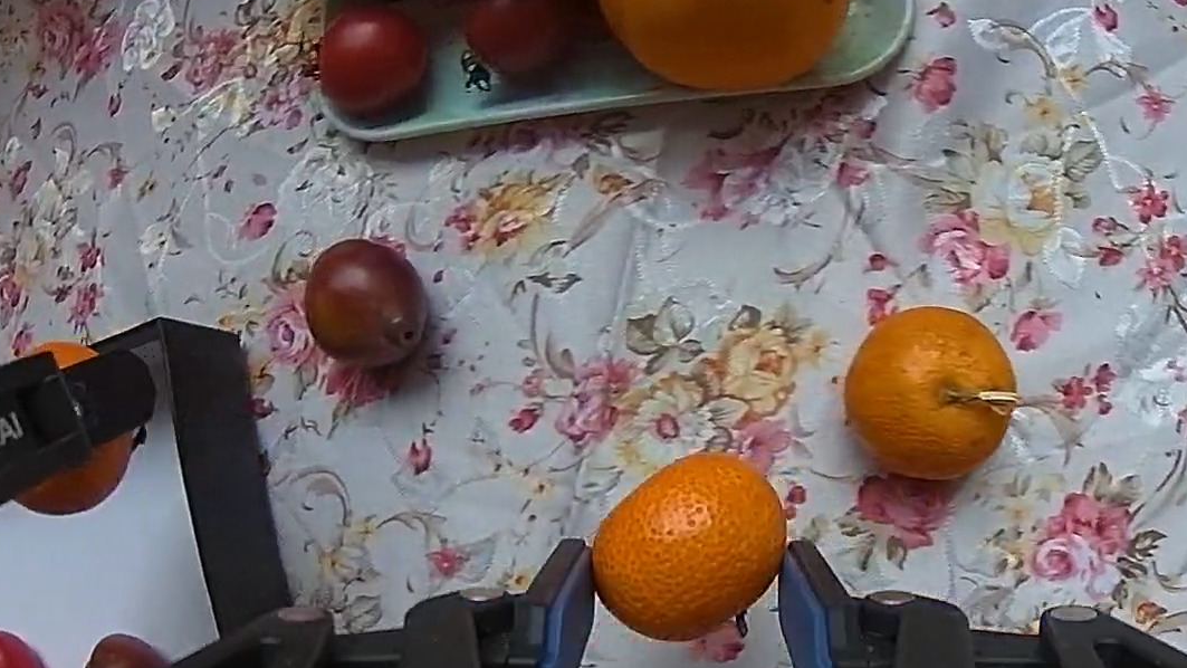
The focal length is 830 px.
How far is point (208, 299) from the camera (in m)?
0.242
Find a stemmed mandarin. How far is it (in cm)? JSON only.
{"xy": [929, 397], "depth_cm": 18.2}
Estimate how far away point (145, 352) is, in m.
0.212
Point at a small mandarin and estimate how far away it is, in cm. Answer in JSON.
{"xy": [689, 547], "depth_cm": 12.4}
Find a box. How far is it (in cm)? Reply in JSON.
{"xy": [226, 475], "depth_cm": 20.9}
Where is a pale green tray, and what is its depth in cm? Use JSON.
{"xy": [884, 39], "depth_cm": 21.7}
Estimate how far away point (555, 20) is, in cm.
21.5
